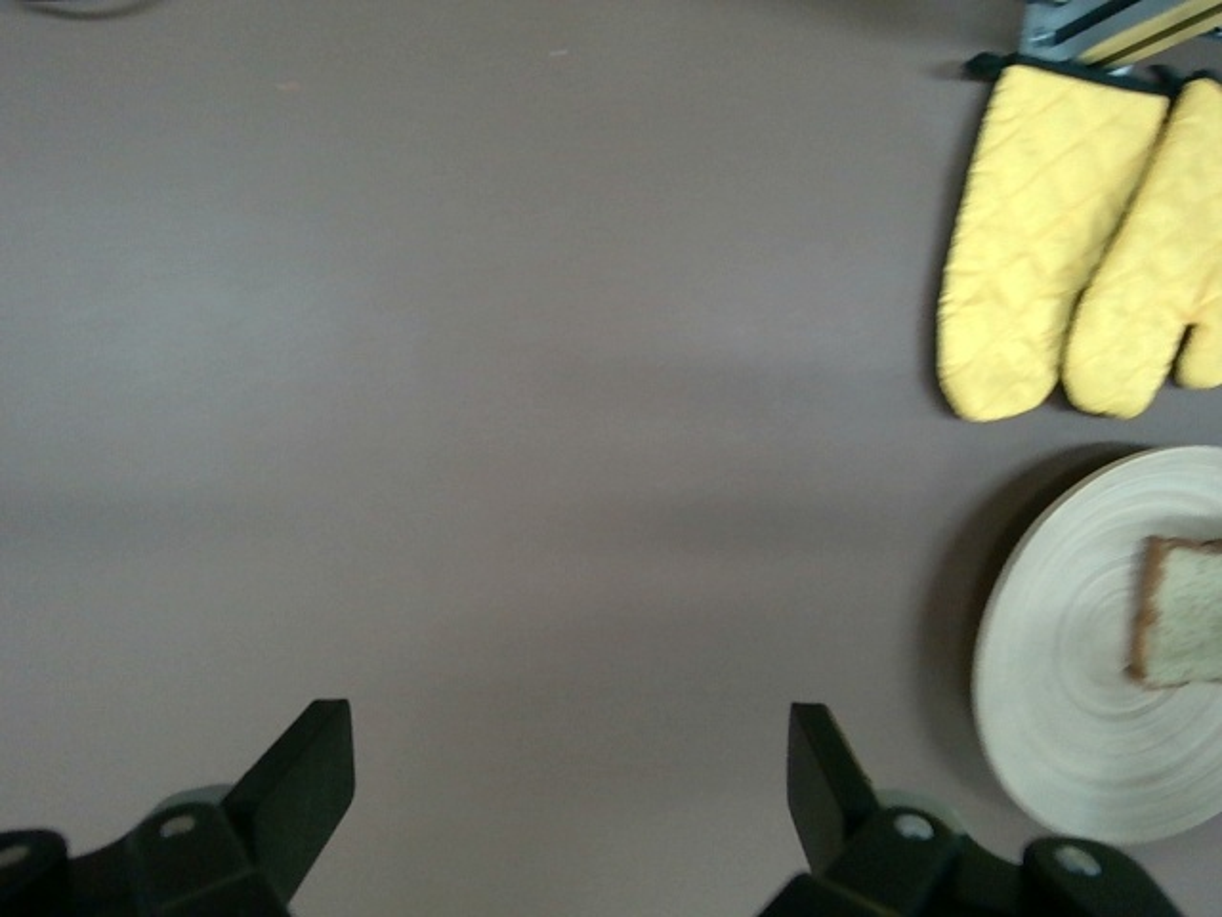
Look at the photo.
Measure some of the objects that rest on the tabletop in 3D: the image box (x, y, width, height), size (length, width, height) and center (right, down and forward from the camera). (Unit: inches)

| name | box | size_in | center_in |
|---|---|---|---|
| yellow oven mitt | [938, 63, 231, 357] | [8.9, 4.6, 1.0] | [11.1, -5.4, 19.6] |

